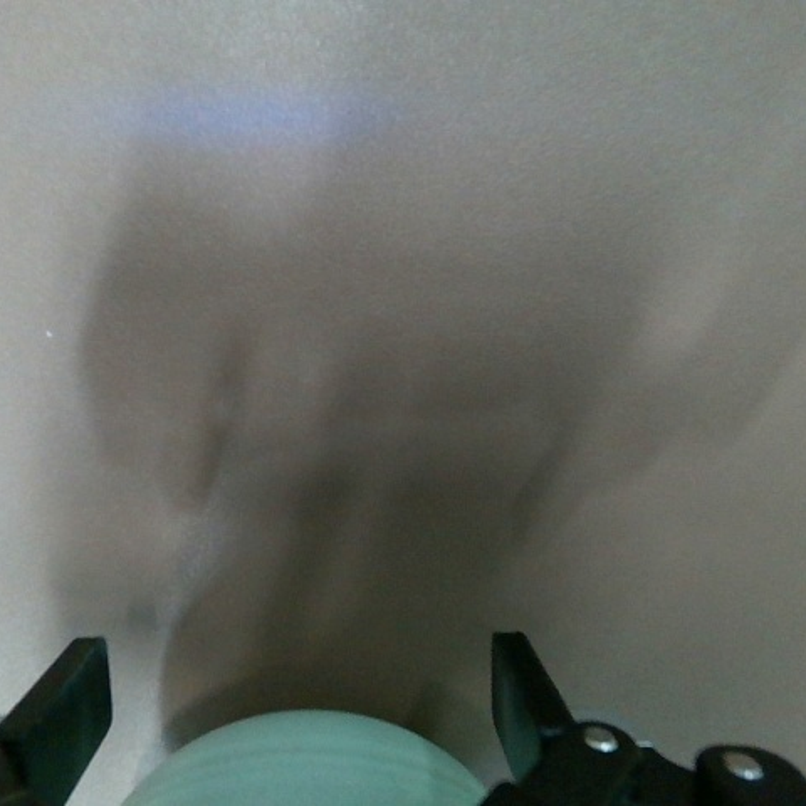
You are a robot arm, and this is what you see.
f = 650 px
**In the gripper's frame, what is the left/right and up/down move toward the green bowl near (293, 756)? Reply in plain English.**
Lining the jaws up with the green bowl requires a translation of 0.2 cm to the left and 2.2 cm down.

